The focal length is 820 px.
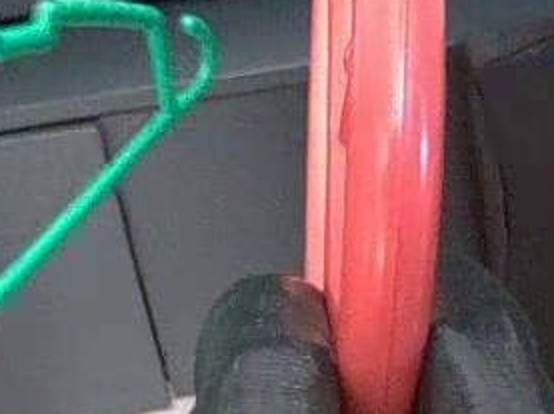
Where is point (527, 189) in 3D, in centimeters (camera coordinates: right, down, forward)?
(10.2, -0.7, 32.6)

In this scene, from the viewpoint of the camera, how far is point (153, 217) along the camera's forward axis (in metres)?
0.658

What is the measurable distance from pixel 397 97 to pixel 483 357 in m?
0.025

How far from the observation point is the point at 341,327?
7.5 cm

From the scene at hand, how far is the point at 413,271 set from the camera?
0.238ft

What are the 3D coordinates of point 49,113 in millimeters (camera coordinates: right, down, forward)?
(-167, -68, 598)

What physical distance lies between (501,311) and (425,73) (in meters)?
0.025

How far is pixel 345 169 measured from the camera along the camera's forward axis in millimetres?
76

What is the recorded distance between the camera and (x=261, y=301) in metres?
0.084

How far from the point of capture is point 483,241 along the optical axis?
0.350 metres

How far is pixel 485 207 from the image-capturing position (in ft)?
1.117

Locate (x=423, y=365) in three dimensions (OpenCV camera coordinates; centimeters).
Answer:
(1.4, 1.5, 7.5)

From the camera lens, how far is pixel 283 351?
0.242 feet

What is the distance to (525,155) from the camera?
320 millimetres
